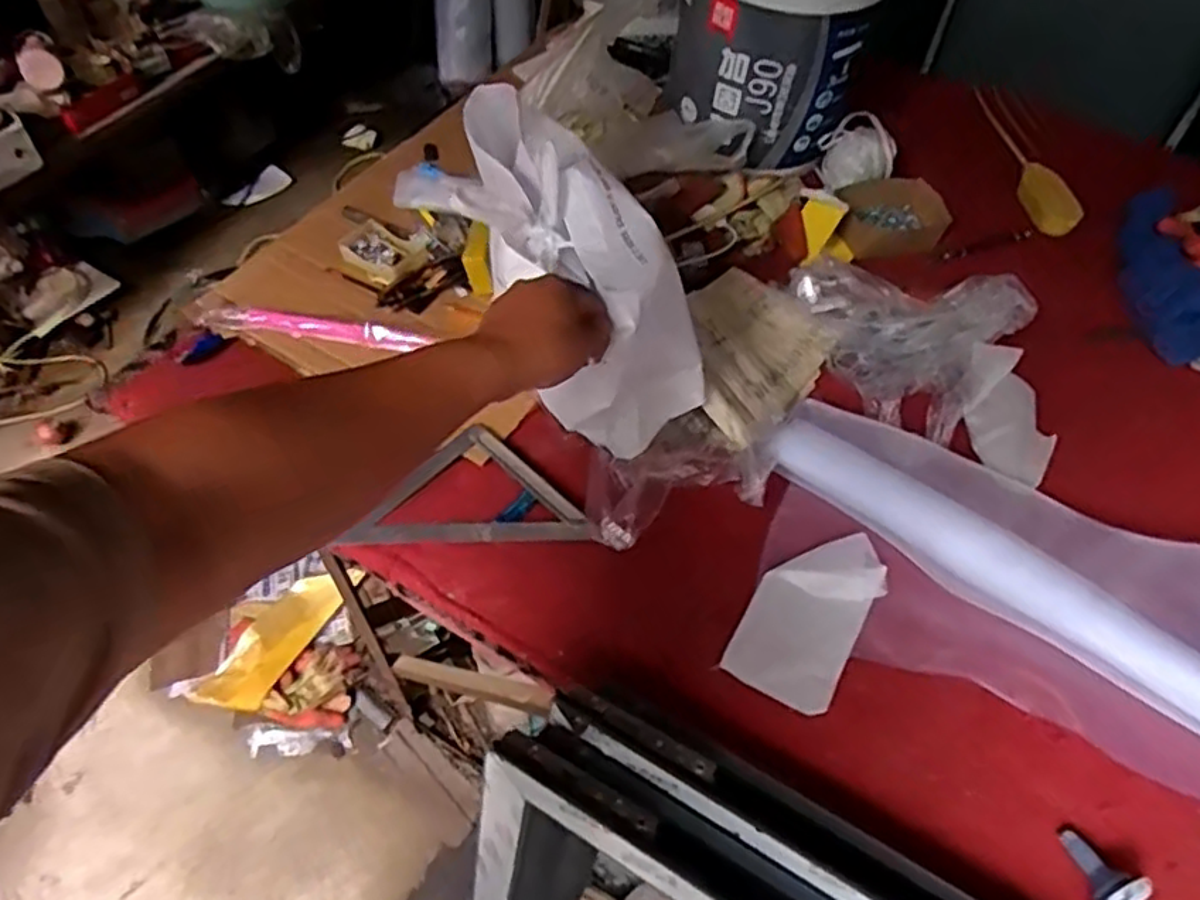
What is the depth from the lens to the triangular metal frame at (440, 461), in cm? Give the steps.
Edge pixels: (335, 543), (593, 539)
Real span across the line of sight ≈ 28.1 cm
Span in the image = √((593 − 335)² + (543 − 539)²) = 258 px
Focal length ≈ 810 px
Distance = focal length × real span / span in the image = 810 × 28.1 / 258 = 88.2 cm
